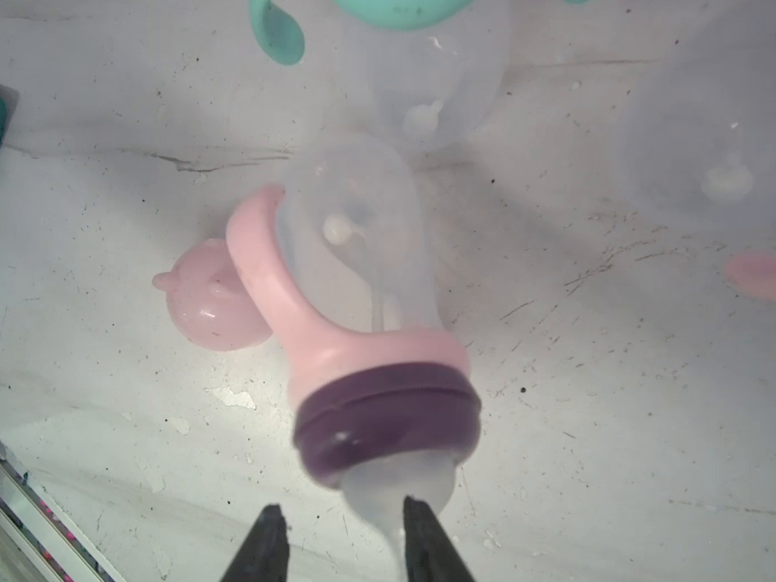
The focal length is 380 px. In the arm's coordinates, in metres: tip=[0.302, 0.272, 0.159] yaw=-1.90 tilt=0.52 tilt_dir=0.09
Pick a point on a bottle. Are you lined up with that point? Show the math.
Bottle: pixel (753, 129)
Going straight down, the gripper lands at: (396, 398)
Gap right in the image ≈ 0.176 m
Gap up in the image ≈ 0.134 m
Image right, in the arm's axes = (cos(yaw), sin(yaw)) = (cos(-1.90), sin(-1.90)) = (-0.323, -0.946)
Image up, in the arm's axes = (-sin(yaw), cos(yaw)) = (0.946, -0.323)
Move = gap right × image right + gap up × image up = 0.176 × (-0.323, -0.946) + 0.134 × (0.946, -0.323) = (0.070, -0.210) m
Target = tip + move = (0.302, 0.272) + (0.070, -0.210) = (0.372, 0.062) m
Length of the move = √(0.070² + (-0.210)²) = 0.221 m
Lined up (within 0.02 m)? 0.221 ≥ 0.02, so no
